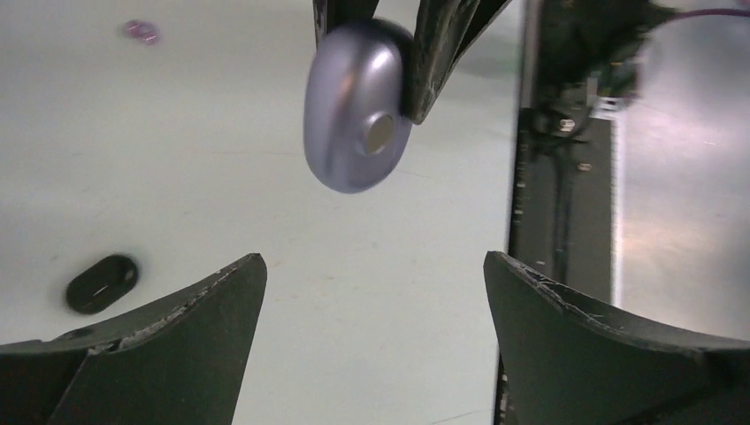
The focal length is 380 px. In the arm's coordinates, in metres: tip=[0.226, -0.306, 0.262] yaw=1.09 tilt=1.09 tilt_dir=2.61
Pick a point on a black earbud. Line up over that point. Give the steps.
Black earbud: at (102, 283)
Going straight down, the gripper lands at: (352, 285)
Gap right in the picture ≈ -0.230 m
Gap up in the picture ≈ 0.000 m
Picture right, in the arm's axes = (cos(yaw), sin(yaw)) = (cos(1.09), sin(1.09)) = (0.462, 0.887)
Picture up, in the arm's axes = (-sin(yaw), cos(yaw)) = (-0.887, 0.462)
Move = gap right × picture right + gap up × picture up = -0.230 × (0.462, 0.887) + 0.000 × (-0.887, 0.462) = (-0.106, -0.204) m
Target = tip + move = (0.226, -0.306) + (-0.106, -0.204) = (0.120, -0.510) m
Length of the move = √((-0.106)² + (-0.204)²) = 0.230 m
Lined up already (within 0.02 m)? 0.230 ≥ 0.02, so no
